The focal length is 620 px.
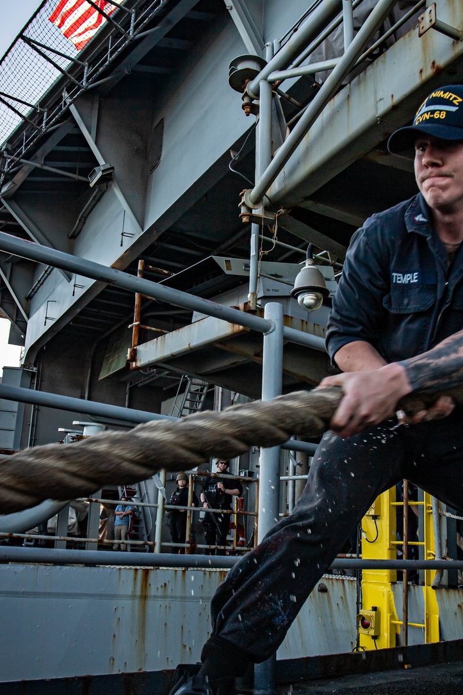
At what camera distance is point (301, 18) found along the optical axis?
8.43m

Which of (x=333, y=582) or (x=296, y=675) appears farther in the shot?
(x=333, y=582)

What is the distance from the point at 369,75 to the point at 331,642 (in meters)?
4.63

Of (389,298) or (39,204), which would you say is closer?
(389,298)

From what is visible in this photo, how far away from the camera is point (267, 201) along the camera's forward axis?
5574 millimetres

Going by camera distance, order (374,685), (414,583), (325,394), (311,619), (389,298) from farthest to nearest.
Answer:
(414,583) > (311,619) > (374,685) > (389,298) > (325,394)

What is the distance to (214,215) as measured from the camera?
12176mm

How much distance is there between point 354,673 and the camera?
282 centimetres

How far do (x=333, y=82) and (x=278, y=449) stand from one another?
3130 mm

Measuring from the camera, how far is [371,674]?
9.25ft

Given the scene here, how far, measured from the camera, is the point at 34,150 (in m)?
15.0

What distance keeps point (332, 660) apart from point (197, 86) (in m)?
10.5

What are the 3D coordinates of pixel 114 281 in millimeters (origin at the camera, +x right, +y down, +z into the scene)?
(-409, -233, 2169)

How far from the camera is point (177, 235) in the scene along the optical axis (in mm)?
13196

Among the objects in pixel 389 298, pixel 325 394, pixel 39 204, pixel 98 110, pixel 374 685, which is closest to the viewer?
pixel 325 394

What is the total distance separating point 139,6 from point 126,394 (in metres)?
11.5

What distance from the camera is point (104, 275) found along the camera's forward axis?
2.12m

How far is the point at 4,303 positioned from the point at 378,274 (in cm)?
2157

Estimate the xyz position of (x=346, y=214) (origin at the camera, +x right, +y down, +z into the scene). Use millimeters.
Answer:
(1046, -1211, 5578)

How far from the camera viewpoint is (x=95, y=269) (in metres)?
2.11

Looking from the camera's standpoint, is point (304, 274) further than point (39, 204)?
No

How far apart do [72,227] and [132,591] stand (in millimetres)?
13121

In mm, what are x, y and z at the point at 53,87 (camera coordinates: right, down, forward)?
(-4027, -5887, 13910)
